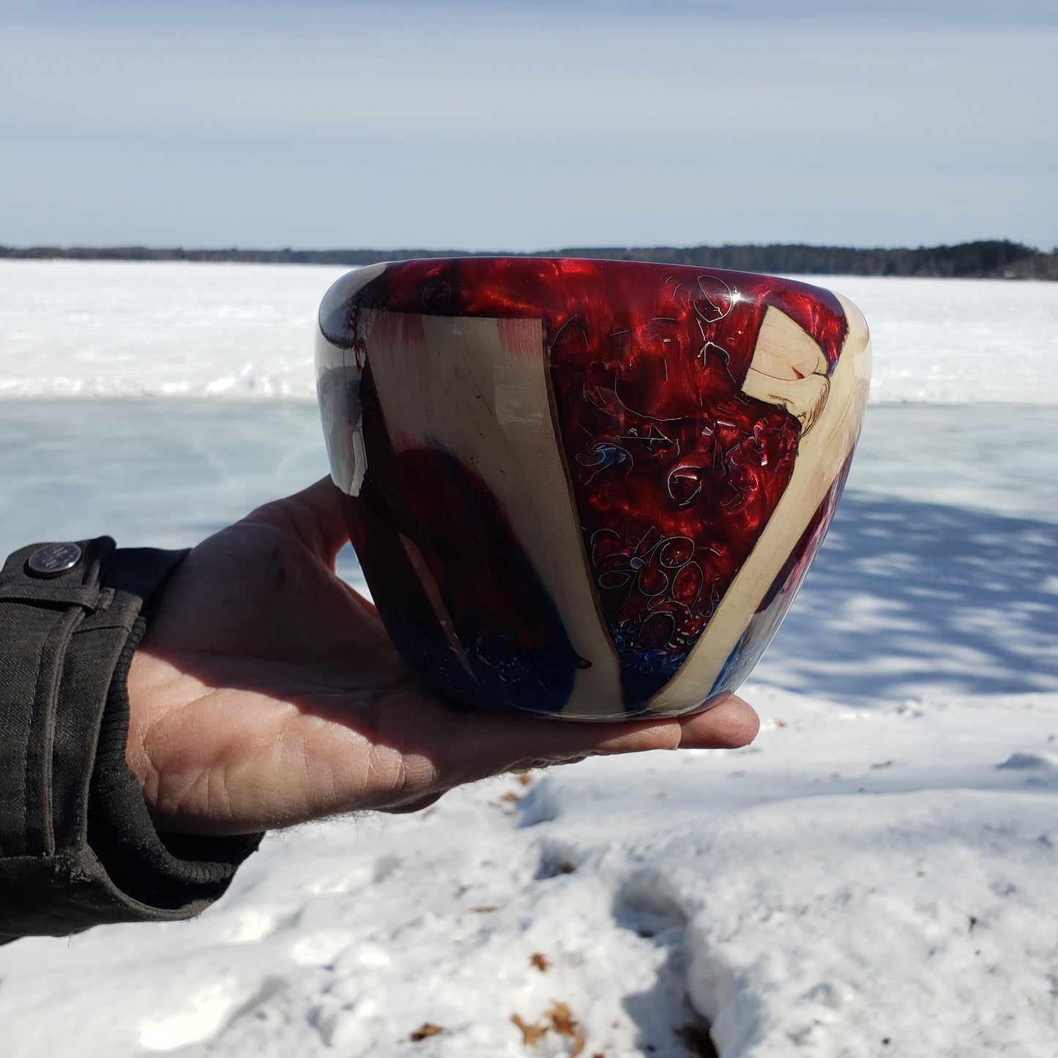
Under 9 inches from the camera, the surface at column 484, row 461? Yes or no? no
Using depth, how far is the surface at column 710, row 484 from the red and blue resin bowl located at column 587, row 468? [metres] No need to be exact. About 0.04 metres.
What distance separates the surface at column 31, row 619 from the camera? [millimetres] That's 525 millimetres.
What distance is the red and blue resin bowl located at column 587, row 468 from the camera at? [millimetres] Looks like 466 millimetres.
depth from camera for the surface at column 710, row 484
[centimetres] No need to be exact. The depth is 47 centimetres.
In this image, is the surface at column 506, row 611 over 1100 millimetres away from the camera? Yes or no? no
